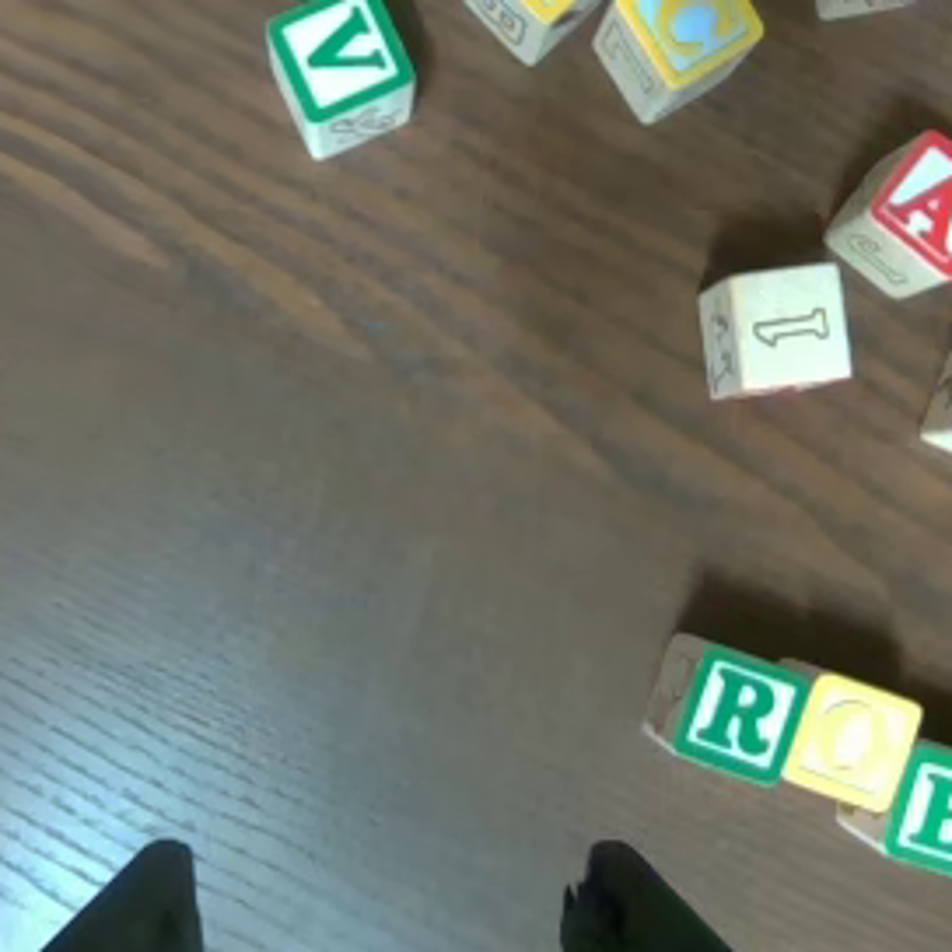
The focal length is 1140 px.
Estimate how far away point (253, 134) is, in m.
0.321
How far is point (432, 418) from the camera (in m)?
0.322
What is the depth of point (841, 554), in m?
0.323
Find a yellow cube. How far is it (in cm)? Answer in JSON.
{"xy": [845, 761], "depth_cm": 29.3}
